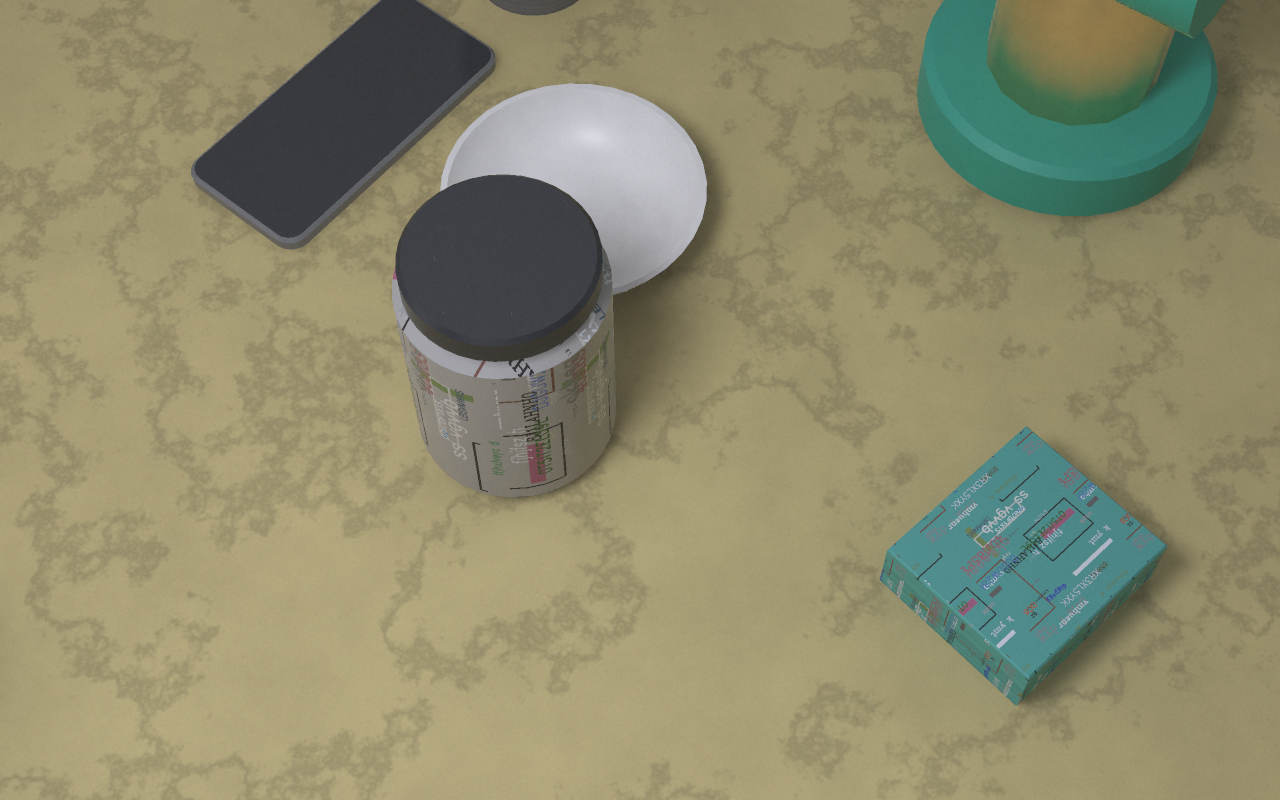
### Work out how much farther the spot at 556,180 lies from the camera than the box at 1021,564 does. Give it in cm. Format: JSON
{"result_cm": 12.8}

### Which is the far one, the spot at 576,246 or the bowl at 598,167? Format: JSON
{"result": "bowl at 598,167"}

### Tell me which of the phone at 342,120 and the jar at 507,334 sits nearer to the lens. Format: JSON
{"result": "jar"}

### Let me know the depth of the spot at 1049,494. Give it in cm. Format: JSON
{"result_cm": 77.4}

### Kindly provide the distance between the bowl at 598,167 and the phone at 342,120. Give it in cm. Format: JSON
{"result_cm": 12.4}

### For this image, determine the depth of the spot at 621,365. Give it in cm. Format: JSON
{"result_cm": 84.1}

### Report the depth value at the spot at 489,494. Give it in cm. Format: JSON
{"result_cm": 80.2}

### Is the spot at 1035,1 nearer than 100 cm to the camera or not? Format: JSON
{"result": true}

